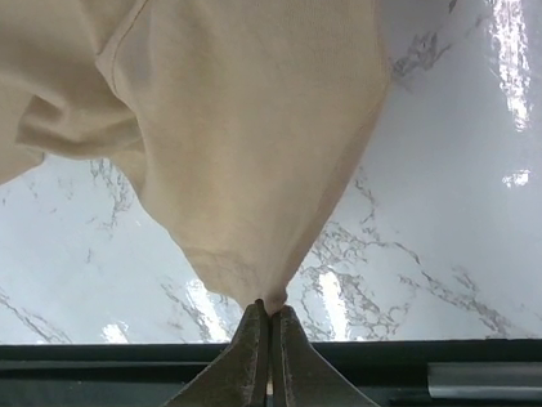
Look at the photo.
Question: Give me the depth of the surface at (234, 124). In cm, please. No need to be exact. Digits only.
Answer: 21

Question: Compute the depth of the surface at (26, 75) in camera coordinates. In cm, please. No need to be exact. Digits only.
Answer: 25

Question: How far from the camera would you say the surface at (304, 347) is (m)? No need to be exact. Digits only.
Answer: 0.11

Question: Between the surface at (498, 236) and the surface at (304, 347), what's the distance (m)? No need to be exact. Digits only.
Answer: 0.17

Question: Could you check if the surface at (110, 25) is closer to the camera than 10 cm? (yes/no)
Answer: No.

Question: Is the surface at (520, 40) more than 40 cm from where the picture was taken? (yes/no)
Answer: No.

